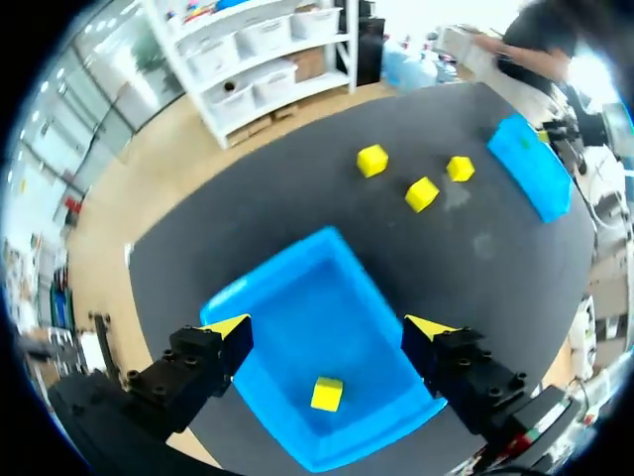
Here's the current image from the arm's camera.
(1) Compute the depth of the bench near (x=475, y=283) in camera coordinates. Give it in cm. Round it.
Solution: Approximately 24 cm.
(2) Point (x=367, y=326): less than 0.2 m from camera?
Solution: no
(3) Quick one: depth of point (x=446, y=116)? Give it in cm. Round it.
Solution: 34 cm or so.
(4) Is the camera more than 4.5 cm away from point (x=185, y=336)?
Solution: yes
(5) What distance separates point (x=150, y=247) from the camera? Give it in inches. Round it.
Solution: Point (x=150, y=247) sits about 11 in away.
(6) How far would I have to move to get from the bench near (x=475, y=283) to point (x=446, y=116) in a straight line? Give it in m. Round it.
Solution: They're about 0.36 m apart.
